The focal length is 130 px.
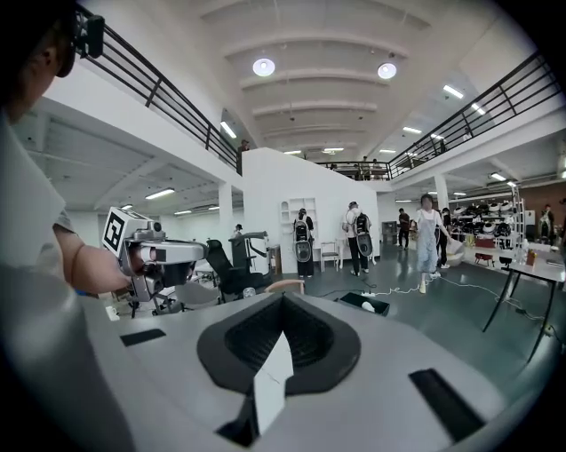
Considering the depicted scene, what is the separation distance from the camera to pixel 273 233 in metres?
3.592

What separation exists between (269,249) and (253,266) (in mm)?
755

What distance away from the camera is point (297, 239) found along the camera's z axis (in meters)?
2.834

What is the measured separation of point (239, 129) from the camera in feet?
16.368

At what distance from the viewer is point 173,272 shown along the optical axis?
0.607 ft

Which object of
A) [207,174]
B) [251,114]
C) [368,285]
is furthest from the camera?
[251,114]

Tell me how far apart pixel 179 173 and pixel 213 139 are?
115.7 centimetres

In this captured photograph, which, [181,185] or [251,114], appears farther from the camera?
[251,114]

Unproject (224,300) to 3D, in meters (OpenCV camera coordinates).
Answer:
(-0.688, 0.874, 1.388)

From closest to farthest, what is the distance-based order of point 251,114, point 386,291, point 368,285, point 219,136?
point 386,291
point 368,285
point 219,136
point 251,114

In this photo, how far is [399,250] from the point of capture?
3.843 meters

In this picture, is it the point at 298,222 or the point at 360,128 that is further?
the point at 360,128

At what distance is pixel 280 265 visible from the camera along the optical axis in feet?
10.727

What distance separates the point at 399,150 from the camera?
5969 mm

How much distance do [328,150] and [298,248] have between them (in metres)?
6.860

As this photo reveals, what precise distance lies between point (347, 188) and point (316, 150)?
16.310 ft

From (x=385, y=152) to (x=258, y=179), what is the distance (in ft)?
26.821

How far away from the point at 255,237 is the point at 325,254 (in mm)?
1736

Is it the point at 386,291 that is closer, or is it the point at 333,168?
the point at 386,291

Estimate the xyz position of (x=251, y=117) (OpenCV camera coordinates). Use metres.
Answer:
(-1.321, -4.475, 4.621)

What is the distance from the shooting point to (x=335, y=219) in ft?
11.310

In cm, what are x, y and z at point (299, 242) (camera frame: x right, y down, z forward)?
(34.8, 34.9, 274.6)

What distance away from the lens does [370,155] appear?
259.38 inches
